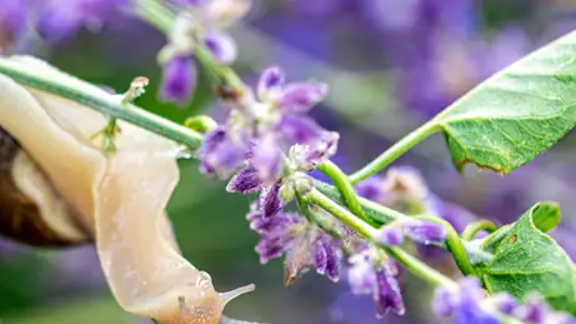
Q1. What's farther from the viewpoint: the snail shell at 6,185 or the purple lavender flower at 266,129? Return JSON.
A1. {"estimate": "snail shell"}

Q2. How long do you think the purple lavender flower at 266,129 is? I need it in cm. Return JSON.
A2. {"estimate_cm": 1.2}

Q3. Tell me the distance from the camera to the purple blossom cluster at 283,175. I need it in cm. Return JSON.
A3. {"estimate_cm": 13.6}

Q4. Length of the purple blossom cluster at 283,175 (longest side)? I need it in cm. Return JSON.
A4. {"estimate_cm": 2.3}

